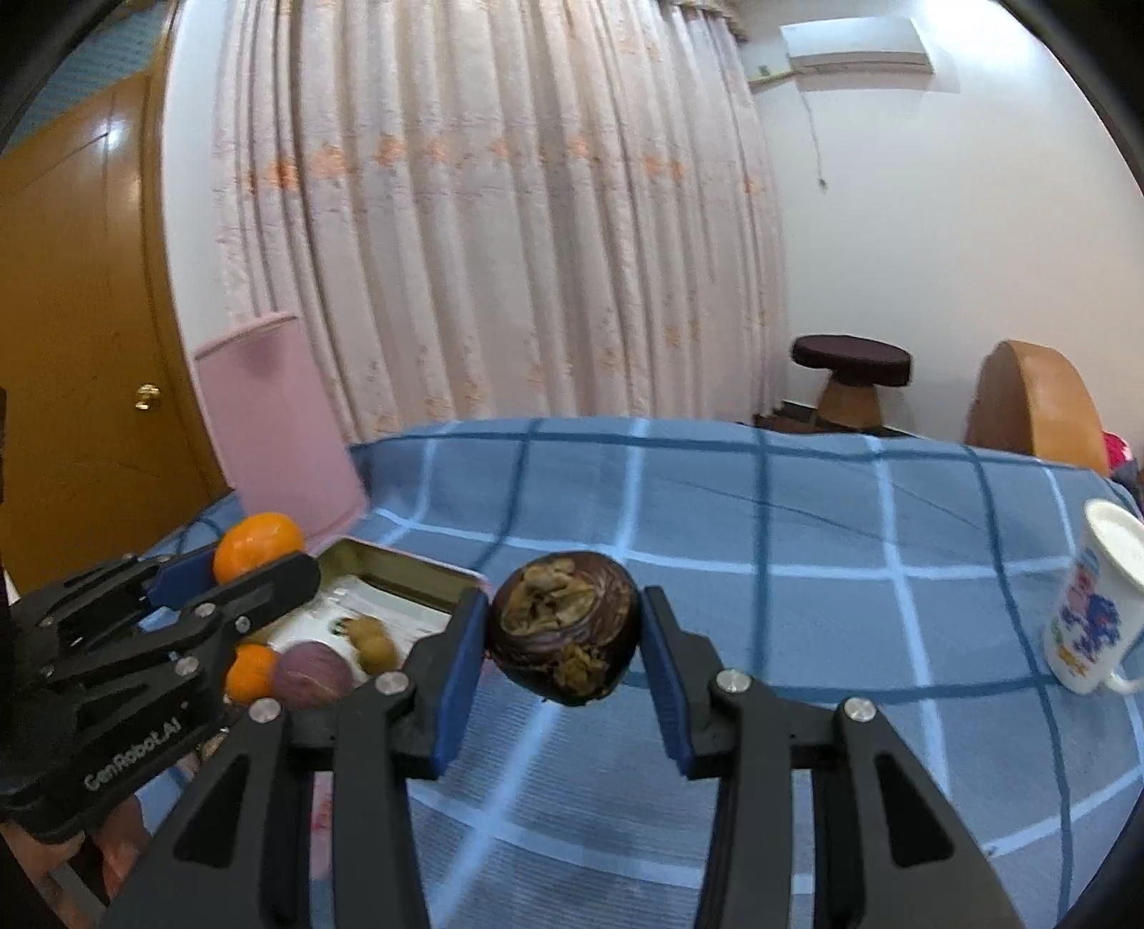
Which vertical rule-of-thirds line is the purple fruit at (312,675) farther from: right or left? right
To make the dark brown fruit at (562,630) bump the purple fruit at (312,675) by a sideways shove, should the shove go rightward or leftward, as the camera sees it? leftward
After exchanging the positions of the dark brown fruit at (562,630) and the purple fruit at (312,675), would the camera see the purple fruit at (312,675) as the more distant of the two? no
By the rule that equal-sized things look smaller with distance, which of two equal-sized objects at these positions would seem largest, the purple fruit at (312,675) or the dark brown fruit at (562,630)? the dark brown fruit
